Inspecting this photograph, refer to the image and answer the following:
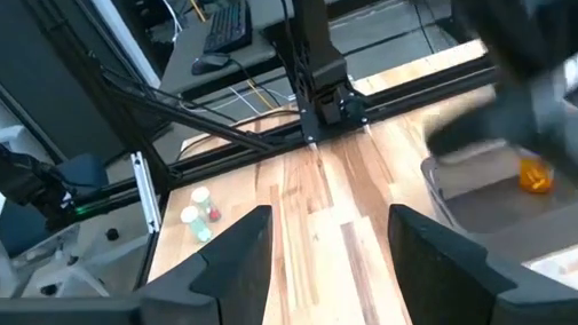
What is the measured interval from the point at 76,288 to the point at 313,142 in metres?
1.66

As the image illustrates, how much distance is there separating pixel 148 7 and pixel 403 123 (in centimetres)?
341.1

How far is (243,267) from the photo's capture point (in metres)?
0.07

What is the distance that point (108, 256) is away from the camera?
1.88 m

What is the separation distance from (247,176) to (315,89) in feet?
0.70

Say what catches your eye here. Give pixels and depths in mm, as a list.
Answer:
- amber bottle (533, 176): 461 mm

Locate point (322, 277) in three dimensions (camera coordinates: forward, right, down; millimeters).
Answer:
(492, 44, 152)

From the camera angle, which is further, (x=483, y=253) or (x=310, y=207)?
(x=310, y=207)

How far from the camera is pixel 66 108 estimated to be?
8.658ft

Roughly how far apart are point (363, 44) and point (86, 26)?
2.19m

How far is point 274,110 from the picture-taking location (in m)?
0.88

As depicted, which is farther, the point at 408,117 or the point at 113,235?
the point at 113,235

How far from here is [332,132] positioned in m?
0.71

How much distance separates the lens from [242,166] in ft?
2.47

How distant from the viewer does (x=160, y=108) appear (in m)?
0.67

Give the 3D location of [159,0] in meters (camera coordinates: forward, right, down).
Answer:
(3.400, -1.189, -1.491)

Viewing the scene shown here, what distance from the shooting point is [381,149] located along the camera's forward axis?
64.7 centimetres

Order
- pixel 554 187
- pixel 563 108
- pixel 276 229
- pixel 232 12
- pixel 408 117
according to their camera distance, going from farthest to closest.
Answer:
pixel 232 12 → pixel 408 117 → pixel 276 229 → pixel 554 187 → pixel 563 108
